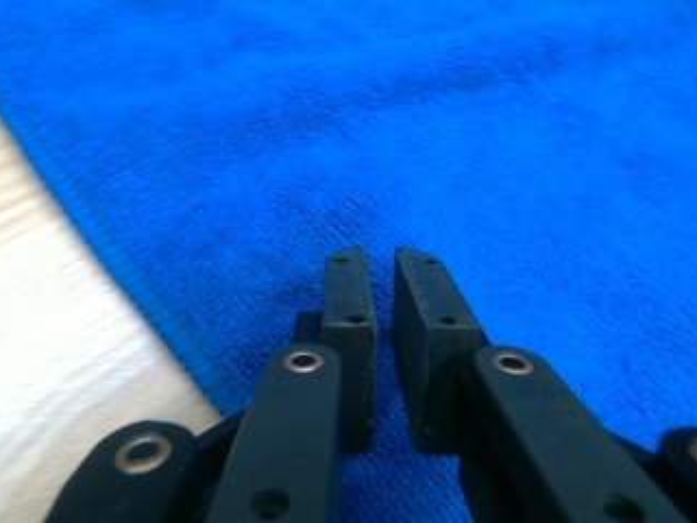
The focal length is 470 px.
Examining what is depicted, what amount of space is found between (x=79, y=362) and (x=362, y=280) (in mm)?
75

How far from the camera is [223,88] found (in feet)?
0.493

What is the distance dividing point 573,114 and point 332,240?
11.7cm

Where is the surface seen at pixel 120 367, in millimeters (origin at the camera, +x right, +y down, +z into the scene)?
(-55, 25, 112)

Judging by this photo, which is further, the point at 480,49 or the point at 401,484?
the point at 480,49

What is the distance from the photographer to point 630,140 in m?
0.182

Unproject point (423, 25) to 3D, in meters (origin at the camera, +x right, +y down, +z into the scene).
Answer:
(0.029, -0.093, 0.187)

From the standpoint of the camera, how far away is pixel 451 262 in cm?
13.6

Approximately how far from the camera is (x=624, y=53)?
202 millimetres

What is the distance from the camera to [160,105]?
0.460ft

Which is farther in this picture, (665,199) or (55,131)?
(665,199)

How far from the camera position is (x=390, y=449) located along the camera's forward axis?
0.097m

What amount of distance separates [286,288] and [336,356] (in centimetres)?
4.5

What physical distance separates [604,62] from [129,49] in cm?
18.3

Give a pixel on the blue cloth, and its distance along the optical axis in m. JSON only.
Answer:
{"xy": [480, 140], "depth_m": 0.168}

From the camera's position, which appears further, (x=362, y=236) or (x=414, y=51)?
(x=414, y=51)

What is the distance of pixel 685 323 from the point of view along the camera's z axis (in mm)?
137

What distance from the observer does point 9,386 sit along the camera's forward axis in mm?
107
